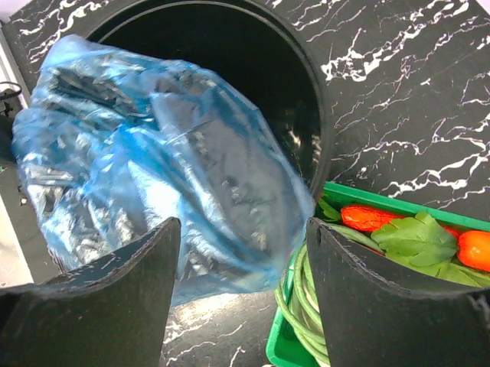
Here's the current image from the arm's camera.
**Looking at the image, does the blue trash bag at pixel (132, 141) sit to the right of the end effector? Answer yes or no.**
no

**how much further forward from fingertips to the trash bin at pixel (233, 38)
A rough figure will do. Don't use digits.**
seven inches

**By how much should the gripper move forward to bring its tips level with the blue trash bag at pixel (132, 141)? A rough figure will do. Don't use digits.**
three inches

